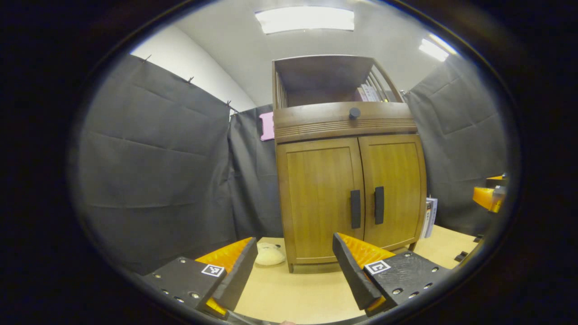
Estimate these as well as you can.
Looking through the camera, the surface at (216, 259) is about 7.6 cm away.
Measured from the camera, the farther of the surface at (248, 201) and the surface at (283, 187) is the surface at (248, 201).
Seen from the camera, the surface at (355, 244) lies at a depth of 9.8 cm.
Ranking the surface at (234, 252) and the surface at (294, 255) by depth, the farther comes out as the surface at (294, 255).
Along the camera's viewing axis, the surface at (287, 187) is 28.0 cm out.
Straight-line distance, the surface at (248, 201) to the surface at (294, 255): 67.6 cm.
